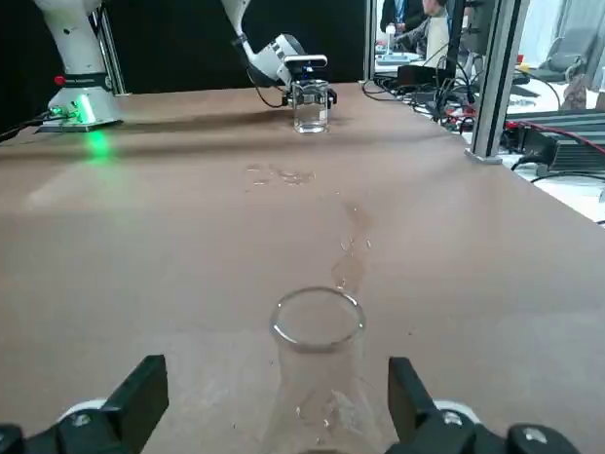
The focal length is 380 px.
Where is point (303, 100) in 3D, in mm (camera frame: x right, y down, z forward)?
(3, -321, 960)

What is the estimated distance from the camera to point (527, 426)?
9.2 centimetres

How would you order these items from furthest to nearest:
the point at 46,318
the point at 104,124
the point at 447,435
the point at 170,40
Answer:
the point at 170,40
the point at 104,124
the point at 46,318
the point at 447,435

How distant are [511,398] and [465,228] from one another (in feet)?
0.875

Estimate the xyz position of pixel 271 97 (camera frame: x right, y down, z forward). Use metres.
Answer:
(-0.124, -0.516, 1.505)

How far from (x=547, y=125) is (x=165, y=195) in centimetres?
74.9

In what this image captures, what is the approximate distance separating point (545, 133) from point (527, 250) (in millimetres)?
381

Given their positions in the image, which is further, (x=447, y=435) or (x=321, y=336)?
(x=321, y=336)

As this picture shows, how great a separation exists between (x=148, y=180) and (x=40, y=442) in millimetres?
661

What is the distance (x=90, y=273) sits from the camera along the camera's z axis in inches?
17.09

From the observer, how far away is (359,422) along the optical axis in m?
0.258

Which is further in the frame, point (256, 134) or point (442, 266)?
point (256, 134)

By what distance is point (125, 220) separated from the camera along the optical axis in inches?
21.86

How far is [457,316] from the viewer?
34.8 centimetres

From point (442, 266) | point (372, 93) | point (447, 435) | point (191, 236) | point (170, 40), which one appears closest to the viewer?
point (447, 435)

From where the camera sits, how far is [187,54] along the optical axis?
1700 mm

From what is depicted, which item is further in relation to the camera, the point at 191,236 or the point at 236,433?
the point at 191,236

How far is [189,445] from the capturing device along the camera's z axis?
0.247m

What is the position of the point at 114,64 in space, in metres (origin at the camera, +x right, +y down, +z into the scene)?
(-0.843, -0.728, 1.678)

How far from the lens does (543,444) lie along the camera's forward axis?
0.085 m

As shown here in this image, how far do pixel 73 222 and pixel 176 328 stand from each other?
0.321 metres

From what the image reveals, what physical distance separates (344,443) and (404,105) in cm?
119.4

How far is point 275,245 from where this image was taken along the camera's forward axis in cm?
47.4
